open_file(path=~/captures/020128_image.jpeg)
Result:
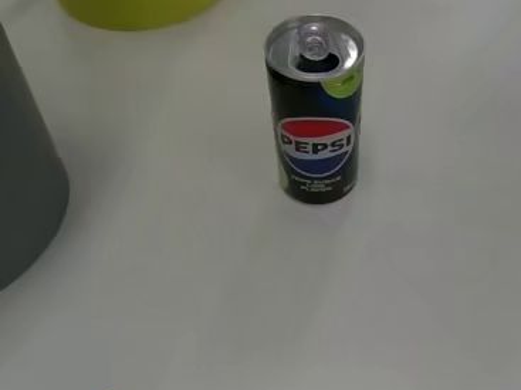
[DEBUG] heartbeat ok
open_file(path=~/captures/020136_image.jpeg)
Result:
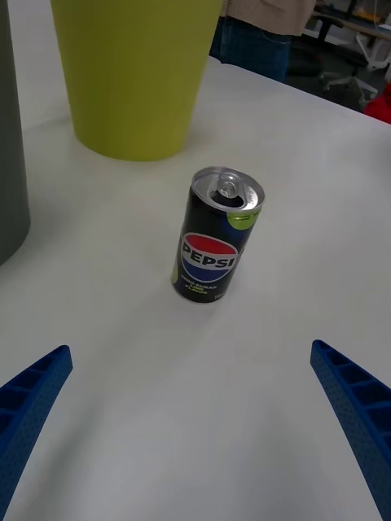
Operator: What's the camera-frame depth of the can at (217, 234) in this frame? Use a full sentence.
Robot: Measured from the camera, the can at (217, 234) is 219 mm away.
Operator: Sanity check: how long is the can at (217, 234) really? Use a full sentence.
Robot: Tip to tip, the can at (217, 234) measures about 112 mm.
